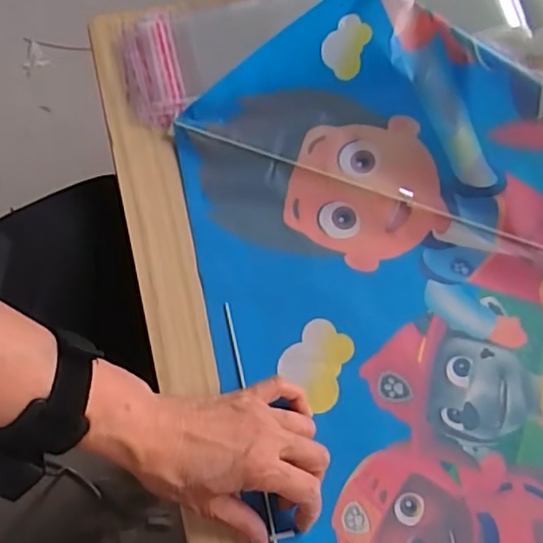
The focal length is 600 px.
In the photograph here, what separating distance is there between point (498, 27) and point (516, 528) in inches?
15.93

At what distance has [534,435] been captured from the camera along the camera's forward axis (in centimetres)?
42.7

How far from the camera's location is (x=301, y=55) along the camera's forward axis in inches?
20.13

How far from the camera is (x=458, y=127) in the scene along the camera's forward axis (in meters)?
0.495

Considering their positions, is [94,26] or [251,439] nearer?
[251,439]

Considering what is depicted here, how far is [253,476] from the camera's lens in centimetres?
35.5

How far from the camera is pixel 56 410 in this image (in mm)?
303

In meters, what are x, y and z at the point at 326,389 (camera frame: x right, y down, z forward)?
(0.041, 0.088, 0.438)

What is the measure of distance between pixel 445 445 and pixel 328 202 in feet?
0.690

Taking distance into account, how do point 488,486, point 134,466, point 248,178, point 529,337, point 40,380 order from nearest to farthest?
point 40,380 → point 134,466 → point 488,486 → point 529,337 → point 248,178

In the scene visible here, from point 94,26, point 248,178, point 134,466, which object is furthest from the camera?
point 94,26

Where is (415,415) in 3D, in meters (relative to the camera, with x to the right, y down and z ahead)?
(0.105, 0.106, 0.433)

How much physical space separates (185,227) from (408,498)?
0.271 meters

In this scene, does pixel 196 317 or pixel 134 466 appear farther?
pixel 196 317

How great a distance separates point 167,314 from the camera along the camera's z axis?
0.466 meters

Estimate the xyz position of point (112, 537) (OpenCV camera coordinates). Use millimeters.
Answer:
(-237, 395, 859)

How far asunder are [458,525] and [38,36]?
1.176 m

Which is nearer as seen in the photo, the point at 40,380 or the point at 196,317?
the point at 40,380

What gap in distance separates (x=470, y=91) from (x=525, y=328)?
19.4 cm

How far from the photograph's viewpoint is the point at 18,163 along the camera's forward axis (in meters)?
1.108

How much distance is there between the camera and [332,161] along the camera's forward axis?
19.87 inches

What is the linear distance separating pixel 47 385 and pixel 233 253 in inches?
8.44

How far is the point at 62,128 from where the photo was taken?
1119mm
